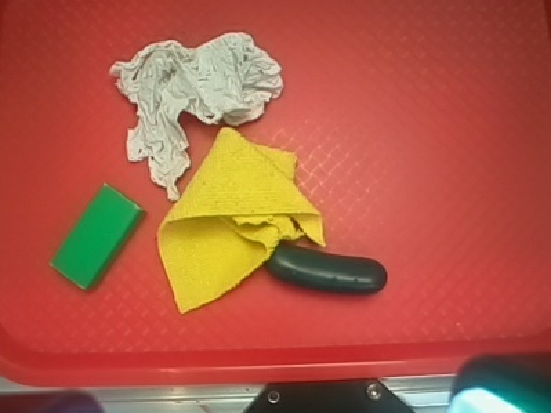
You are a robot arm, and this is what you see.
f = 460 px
Estimate the distance that separates pixel 536,58 and the white crumpled paper towel @ 192,90. In m, please.
Answer: 0.231 m
Give the pixel coordinates of the dark green cucumber.
Answer: 326,271
How far off is the red tray @ 475,131 from whoever took this picture, in m?
Answer: 0.300 m
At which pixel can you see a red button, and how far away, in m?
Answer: Red button not found
I want to know how far pixel 163,384 is from the green block @ 98,236. In m, please.
Answer: 0.096 m
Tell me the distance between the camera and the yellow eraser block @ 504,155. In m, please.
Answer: Yellow eraser block not found
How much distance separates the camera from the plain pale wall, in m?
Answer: Not in the image
